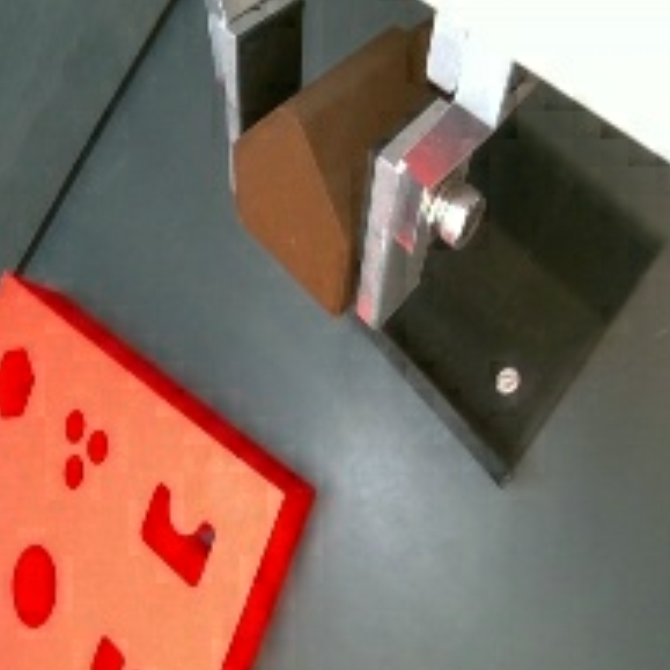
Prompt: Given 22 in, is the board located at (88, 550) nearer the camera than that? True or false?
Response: true

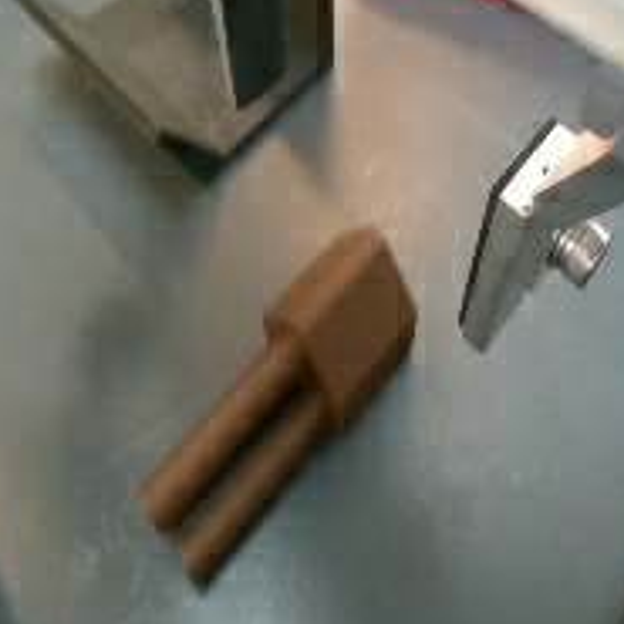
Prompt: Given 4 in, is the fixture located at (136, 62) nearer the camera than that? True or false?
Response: false

